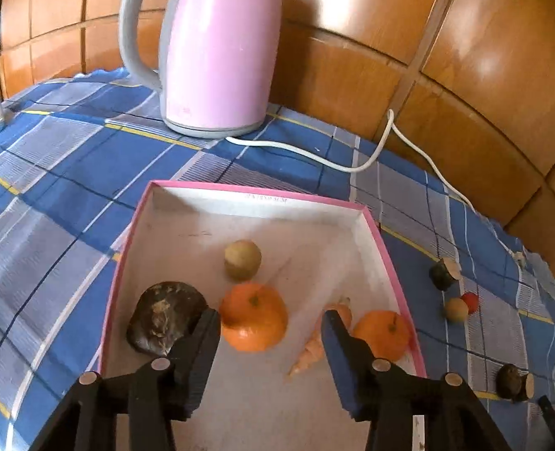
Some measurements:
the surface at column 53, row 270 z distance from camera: 13.9 cm.
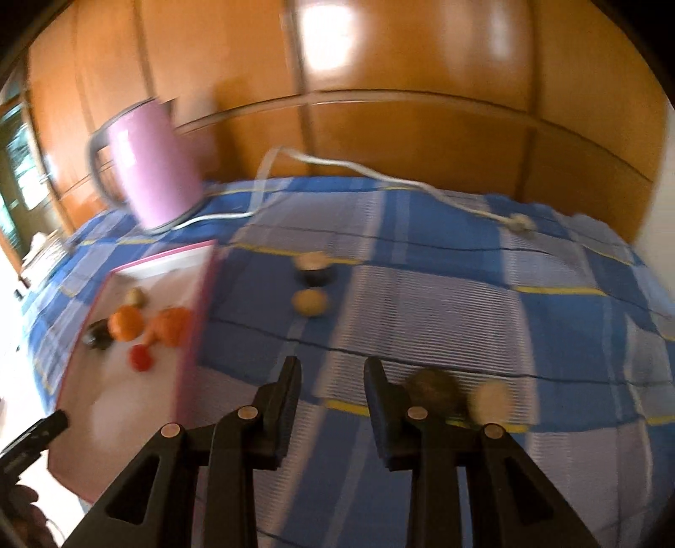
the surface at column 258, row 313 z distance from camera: 24.7 cm.
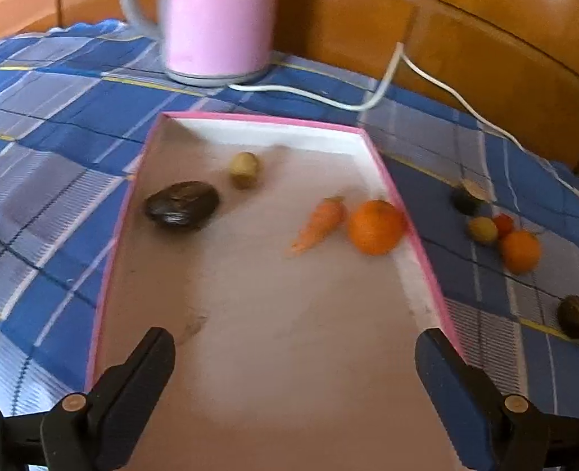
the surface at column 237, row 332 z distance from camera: 19.0 cm.
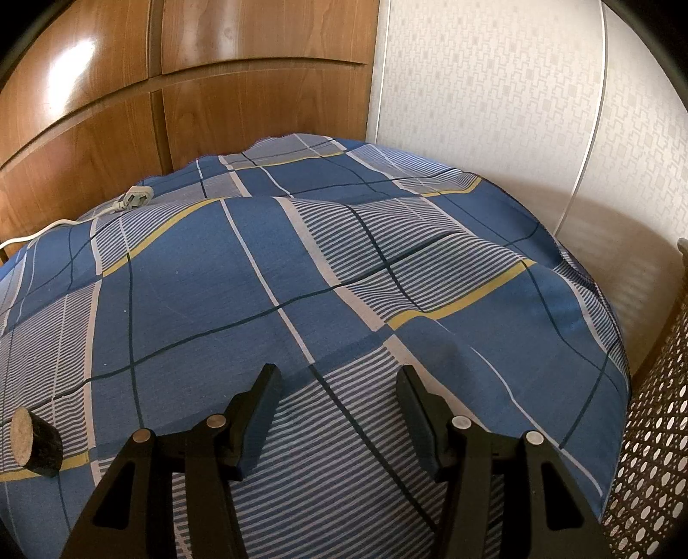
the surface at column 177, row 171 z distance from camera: 31.8 cm.
